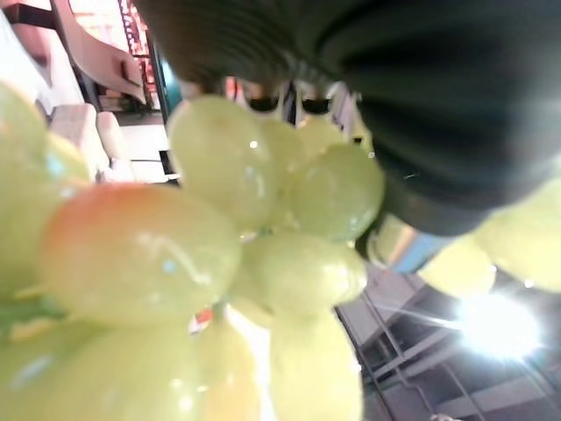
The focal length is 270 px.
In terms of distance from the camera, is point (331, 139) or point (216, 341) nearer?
point (216, 341)

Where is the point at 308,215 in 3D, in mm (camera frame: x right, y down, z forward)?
(6, -4, 78)

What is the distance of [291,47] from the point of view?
2.46 inches

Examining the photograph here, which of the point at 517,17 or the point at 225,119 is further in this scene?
the point at 225,119

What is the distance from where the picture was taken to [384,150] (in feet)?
0.203

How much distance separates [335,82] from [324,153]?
0.021 metres

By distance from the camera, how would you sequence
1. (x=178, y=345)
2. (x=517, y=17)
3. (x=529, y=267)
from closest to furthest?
(x=517, y=17) → (x=178, y=345) → (x=529, y=267)

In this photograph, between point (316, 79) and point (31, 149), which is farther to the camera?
point (316, 79)

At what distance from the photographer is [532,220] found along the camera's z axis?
0.098 metres

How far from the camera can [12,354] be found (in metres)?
0.053

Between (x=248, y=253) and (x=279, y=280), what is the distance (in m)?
0.011

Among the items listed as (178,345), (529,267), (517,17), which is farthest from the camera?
(529,267)

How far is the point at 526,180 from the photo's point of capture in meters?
0.053

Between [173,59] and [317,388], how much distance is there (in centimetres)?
9.8

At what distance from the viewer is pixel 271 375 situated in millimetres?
76

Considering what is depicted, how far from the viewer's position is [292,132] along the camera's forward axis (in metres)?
0.094

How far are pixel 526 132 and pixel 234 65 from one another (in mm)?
67

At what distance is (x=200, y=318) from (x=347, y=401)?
0.054 meters

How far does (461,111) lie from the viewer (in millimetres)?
48

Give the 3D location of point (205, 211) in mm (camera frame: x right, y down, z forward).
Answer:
(-19, -4, 64)

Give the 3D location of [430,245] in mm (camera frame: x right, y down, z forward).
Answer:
(40, 5, 76)

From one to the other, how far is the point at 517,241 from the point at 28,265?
0.146 meters

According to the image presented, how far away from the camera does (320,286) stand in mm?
75
